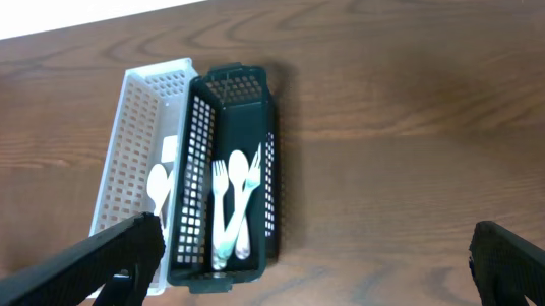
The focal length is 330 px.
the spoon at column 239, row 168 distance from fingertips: 44 centimetres
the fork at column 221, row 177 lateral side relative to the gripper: Left
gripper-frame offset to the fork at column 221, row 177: 15 centimetres left, 22 centimetres down, 36 centimetres forward
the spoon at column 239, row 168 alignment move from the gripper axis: 12 centimetres left, 21 centimetres down
